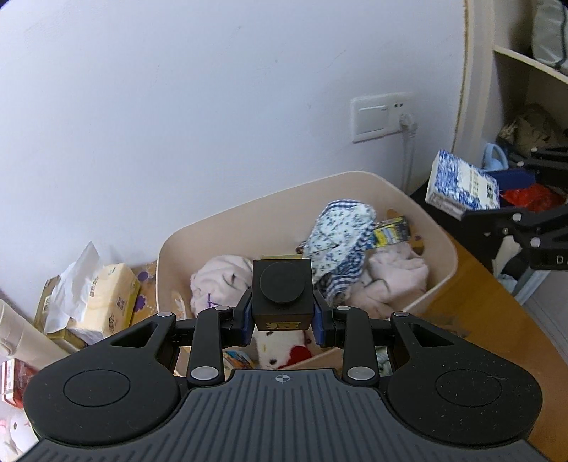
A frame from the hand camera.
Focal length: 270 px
Which of the two, the point at (321, 130) or the point at (384, 259), is further from the camera? Tell me briefly.
=> I'd go with the point at (321, 130).
Which of the two, the point at (119, 310) or the point at (472, 134), is further from the camera? Tell me briefly.
=> I'd go with the point at (472, 134).
Which of the two, the point at (241, 393) or the point at (414, 233), is further from the camera? Tell me briefly.
=> I'd go with the point at (414, 233).
For the log: distance between the point at (119, 310) and the point at (414, 233), in metres? Tell me briefly.
=> I get 0.416 meters.
Find the real distance, not the image one, between the point at (241, 393) and the point at (472, 134). (in metres) Tell me briefly.
=> My estimate is 0.850 meters.
How far into the scene is the point at (306, 14), counting from the camera, in metres? Tell me briefly.
=> The point at (306, 14) sits about 0.269 meters away.
How far is the point at (321, 130) from the point at (384, 259), in metres? Tell me briefly.
=> Just about 0.230 meters.
